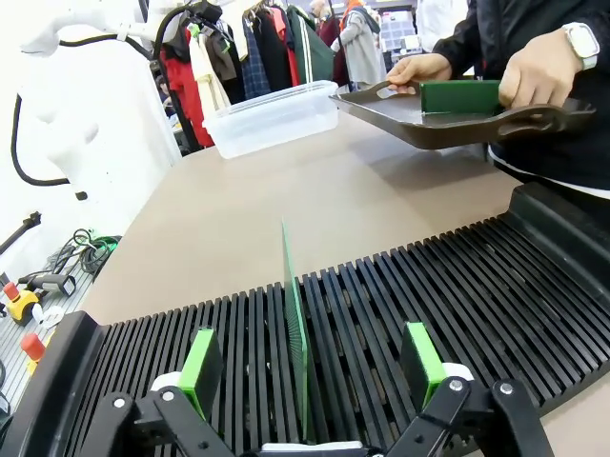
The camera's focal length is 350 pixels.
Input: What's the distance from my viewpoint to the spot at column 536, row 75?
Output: Estimated at 28.8 centimetres.
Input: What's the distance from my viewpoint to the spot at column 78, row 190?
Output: Estimated at 81.6 centimetres.
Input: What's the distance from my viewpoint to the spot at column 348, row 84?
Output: Estimated at 326.9 centimetres.
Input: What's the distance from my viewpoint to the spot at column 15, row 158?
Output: Estimated at 75.0 centimetres.
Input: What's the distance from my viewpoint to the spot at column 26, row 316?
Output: Estimated at 64.4 centimetres.
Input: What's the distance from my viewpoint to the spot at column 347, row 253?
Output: Estimated at 33.1 centimetres.
